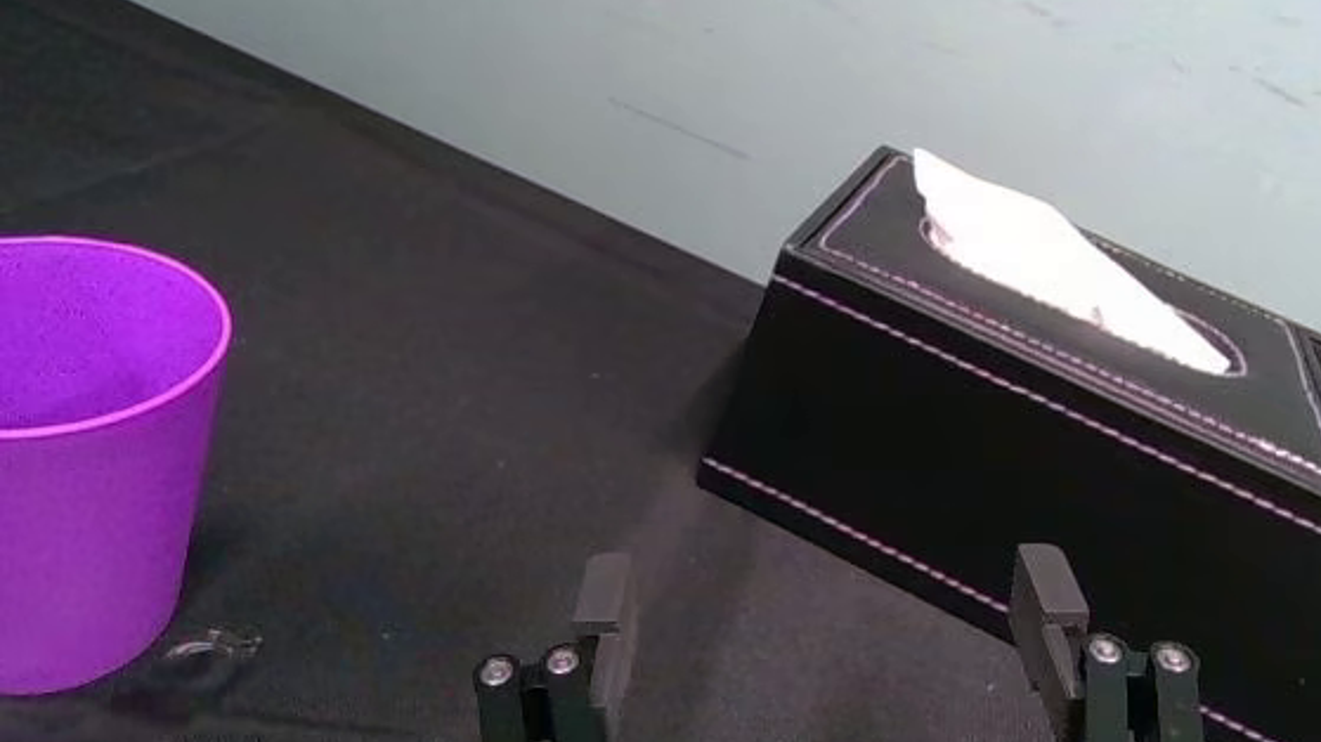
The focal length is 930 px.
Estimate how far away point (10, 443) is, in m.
0.154
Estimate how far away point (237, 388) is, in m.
0.288
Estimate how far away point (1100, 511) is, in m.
0.267
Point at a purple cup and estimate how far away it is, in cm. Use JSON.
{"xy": [86, 471], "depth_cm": 16.6}
